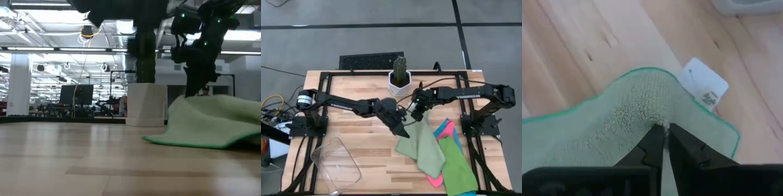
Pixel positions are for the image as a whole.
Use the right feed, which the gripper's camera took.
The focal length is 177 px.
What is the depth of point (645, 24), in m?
0.196
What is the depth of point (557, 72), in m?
0.201
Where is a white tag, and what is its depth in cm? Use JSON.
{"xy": [704, 84], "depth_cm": 18.9}
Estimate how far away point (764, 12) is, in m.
0.187
